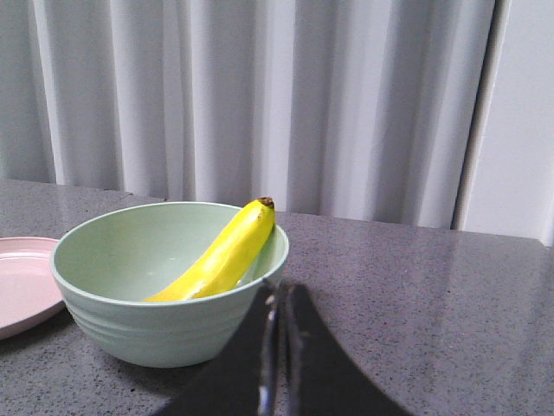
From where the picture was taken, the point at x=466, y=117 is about 25 in away.
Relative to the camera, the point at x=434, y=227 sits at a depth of 28 in.
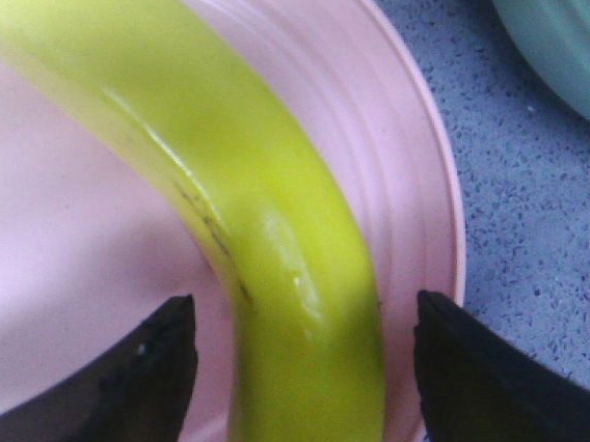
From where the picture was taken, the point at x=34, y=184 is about 5 in away.
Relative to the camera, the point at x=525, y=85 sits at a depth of 7 in.
